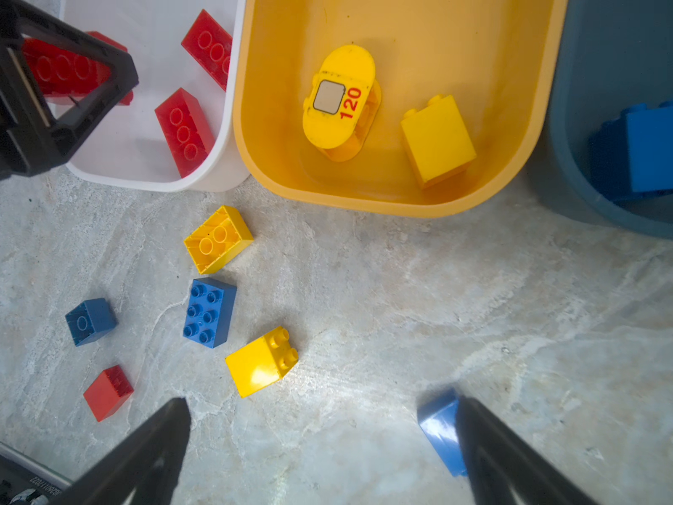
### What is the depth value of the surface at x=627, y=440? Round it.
18 cm

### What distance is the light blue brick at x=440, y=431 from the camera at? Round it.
19 cm

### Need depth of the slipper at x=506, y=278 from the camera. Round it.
not in frame

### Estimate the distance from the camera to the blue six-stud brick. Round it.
22 cm

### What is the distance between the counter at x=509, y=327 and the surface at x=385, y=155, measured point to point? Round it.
14 cm

